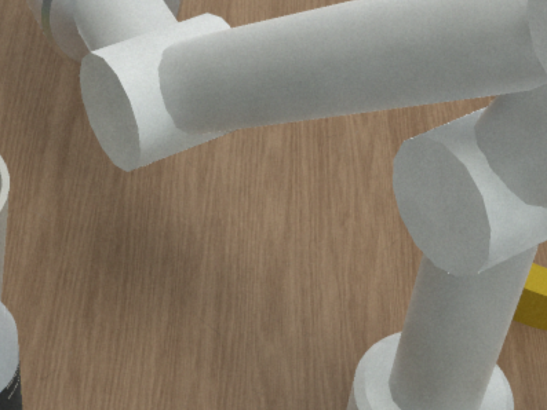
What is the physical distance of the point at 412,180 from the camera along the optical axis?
0.462m

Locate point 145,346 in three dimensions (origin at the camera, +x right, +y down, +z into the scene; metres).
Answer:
(-0.059, 0.065, 0.601)

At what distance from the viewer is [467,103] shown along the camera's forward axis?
2.429 ft

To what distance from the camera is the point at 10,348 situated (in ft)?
1.577

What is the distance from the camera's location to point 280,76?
0.469 m

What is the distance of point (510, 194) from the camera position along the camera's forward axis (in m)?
0.436

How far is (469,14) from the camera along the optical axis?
1.316 feet

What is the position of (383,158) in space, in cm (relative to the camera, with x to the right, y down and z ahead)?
(5.9, -2.5, 70.3)

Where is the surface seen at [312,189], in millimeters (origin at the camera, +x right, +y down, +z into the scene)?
(20, -8, 682)

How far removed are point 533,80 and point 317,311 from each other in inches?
9.91

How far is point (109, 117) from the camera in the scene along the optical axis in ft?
1.777

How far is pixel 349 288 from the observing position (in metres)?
0.637

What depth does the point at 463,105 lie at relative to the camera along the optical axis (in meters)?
0.739
